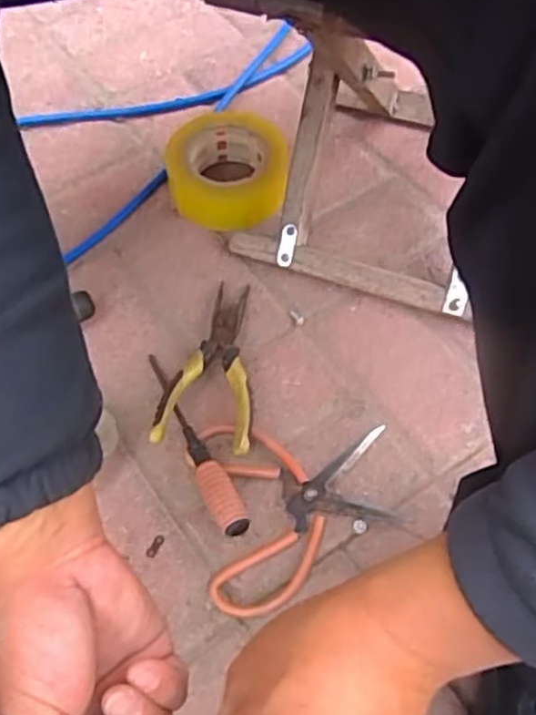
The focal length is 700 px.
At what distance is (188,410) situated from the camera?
2.114 ft

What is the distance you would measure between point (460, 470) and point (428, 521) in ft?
0.192

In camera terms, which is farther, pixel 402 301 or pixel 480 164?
pixel 402 301

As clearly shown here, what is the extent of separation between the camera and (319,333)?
68.8 centimetres

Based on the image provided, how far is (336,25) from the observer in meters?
0.513

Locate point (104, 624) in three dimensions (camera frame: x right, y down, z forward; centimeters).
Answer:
(-7.6, 12.5, 31.8)

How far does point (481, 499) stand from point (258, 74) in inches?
29.02

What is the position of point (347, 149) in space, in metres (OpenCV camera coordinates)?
(0.089, -0.228, 0.814)

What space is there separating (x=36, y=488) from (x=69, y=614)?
5.7 centimetres

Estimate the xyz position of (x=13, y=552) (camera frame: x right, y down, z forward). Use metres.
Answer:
(-0.113, 0.088, 0.305)

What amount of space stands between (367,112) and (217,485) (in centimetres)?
49.0

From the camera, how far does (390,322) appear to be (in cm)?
68.6

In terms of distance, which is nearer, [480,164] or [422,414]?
[480,164]

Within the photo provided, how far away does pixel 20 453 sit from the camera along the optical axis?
0.297 meters

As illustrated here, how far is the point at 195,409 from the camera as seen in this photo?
0.644 metres

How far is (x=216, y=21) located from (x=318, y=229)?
0.383 m

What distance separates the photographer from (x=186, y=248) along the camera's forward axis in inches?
29.51

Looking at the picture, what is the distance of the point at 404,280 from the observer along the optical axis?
26.67 inches

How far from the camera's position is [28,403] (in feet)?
0.982

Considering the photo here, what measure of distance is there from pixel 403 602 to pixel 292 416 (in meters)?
0.377
